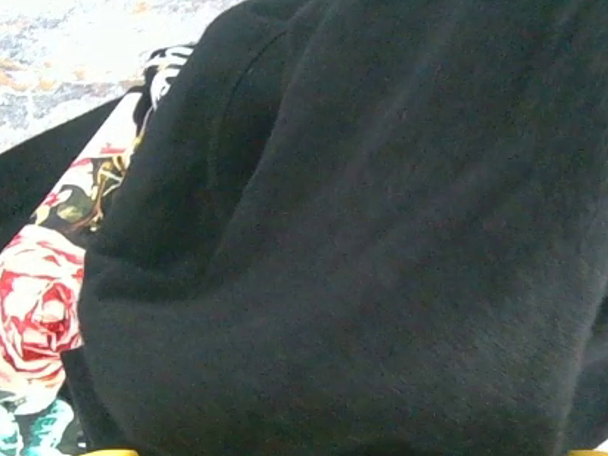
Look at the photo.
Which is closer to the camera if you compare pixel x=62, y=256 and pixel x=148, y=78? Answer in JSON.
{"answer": "pixel x=62, y=256"}
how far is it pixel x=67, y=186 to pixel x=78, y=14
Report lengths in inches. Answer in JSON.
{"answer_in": 3.8}
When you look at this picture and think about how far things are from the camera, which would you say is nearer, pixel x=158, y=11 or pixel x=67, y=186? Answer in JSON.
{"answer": "pixel x=67, y=186"}
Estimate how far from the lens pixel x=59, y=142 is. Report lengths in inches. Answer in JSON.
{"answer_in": 10.2}
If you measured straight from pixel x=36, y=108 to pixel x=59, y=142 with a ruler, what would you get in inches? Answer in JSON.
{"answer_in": 0.8}
